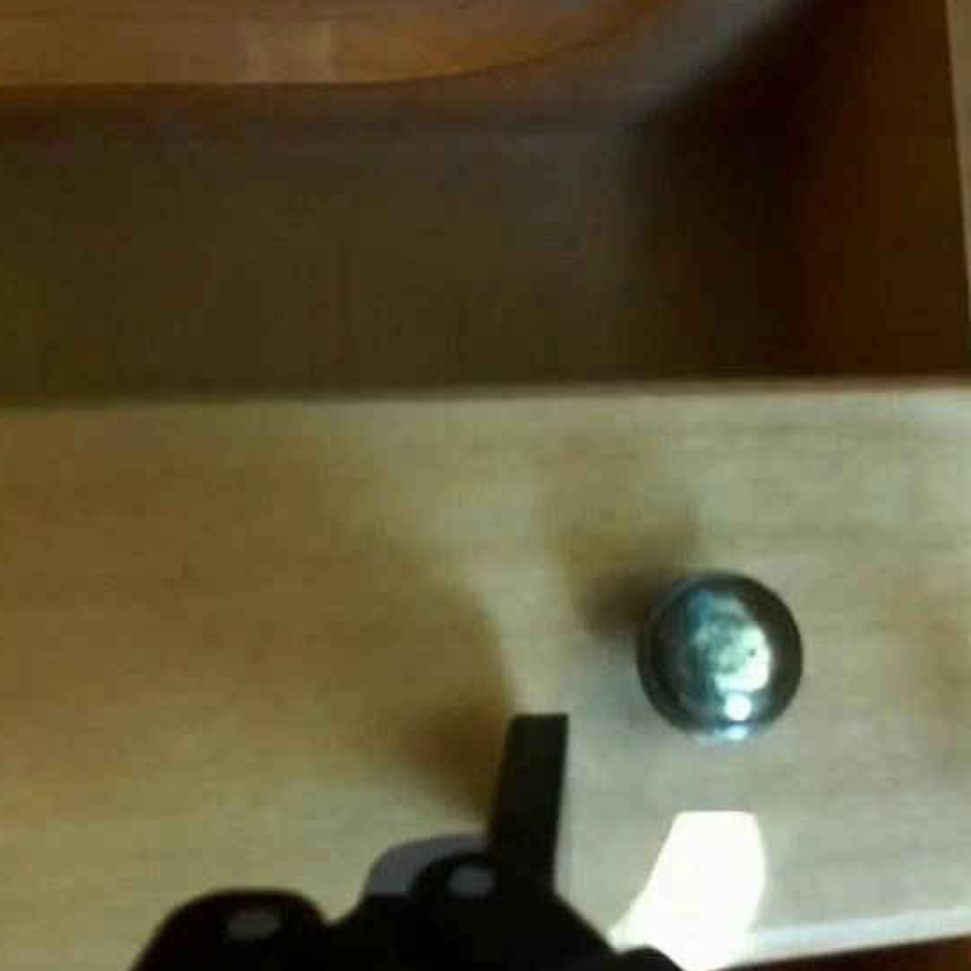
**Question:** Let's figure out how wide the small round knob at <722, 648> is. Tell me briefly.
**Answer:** 0.021 meters, roughly.

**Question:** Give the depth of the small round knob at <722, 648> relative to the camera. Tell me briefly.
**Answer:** The camera is 0.167 meters from the small round knob at <722, 648>.

